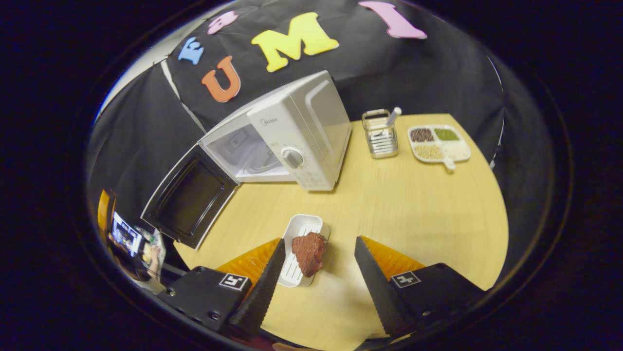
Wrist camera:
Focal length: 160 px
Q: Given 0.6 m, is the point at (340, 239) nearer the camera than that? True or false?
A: true
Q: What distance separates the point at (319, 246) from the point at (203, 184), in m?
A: 0.488
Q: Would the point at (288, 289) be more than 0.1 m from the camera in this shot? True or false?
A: true
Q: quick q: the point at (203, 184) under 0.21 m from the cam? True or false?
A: false
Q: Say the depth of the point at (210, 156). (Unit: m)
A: 0.458
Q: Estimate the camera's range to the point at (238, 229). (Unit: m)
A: 0.398
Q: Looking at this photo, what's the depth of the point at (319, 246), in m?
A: 0.185
